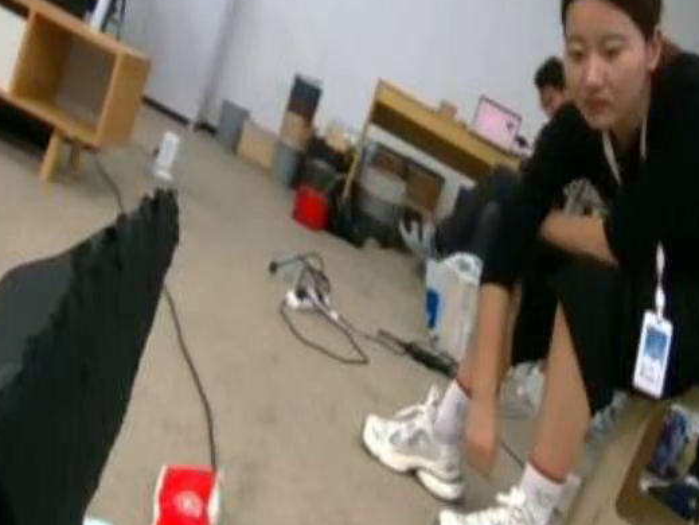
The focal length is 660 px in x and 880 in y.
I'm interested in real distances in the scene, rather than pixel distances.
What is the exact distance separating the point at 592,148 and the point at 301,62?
3860mm

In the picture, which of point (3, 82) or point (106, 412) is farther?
point (3, 82)

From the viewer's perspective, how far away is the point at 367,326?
2445mm

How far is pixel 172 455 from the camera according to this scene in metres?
1.172

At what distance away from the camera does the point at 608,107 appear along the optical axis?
1.114 m

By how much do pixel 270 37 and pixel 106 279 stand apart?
16.420 feet

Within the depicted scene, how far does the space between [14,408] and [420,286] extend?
354.9 centimetres

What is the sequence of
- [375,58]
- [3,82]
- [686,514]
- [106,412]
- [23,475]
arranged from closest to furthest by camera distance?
1. [23,475]
2. [106,412]
3. [686,514]
4. [3,82]
5. [375,58]

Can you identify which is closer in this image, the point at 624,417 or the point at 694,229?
the point at 694,229

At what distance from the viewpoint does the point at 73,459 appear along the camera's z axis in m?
0.090

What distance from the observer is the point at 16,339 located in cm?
8.4

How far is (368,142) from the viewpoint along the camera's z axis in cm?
461.7

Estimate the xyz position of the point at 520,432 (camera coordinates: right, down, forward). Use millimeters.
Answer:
(593, 438, 2239)

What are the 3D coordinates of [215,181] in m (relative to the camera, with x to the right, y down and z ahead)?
(-0.708, -0.329, 3.547)

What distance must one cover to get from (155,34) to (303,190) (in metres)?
1.762

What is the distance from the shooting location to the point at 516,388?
2.696 metres

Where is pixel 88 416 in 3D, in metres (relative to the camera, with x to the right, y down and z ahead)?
(-0.036, 0.016, 0.094)

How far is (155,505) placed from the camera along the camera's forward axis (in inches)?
39.69

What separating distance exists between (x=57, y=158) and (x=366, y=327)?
1.137m

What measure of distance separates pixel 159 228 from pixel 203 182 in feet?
10.830

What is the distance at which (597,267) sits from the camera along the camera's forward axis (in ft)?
4.144

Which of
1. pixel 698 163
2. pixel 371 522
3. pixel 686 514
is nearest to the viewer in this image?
pixel 698 163

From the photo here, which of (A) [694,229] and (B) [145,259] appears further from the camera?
(A) [694,229]
